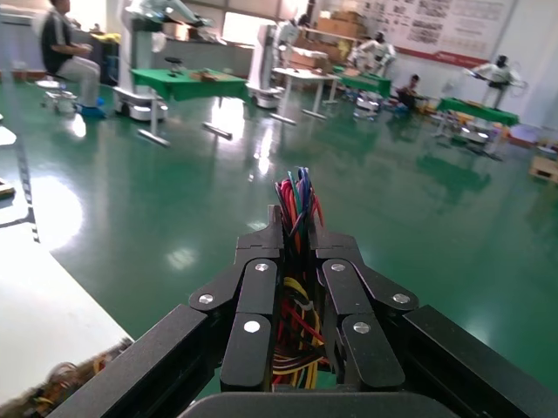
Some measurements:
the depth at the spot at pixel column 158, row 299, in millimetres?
approximately 1807 millimetres
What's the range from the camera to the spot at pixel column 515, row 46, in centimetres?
approximately 524.7 centimetres
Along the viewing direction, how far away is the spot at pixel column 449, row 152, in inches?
approximately 192.7 inches
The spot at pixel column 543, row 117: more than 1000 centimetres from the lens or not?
no
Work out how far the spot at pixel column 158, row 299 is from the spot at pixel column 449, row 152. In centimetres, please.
approximately 429.1 centimetres
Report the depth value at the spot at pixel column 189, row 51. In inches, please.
approximately 223.9 inches
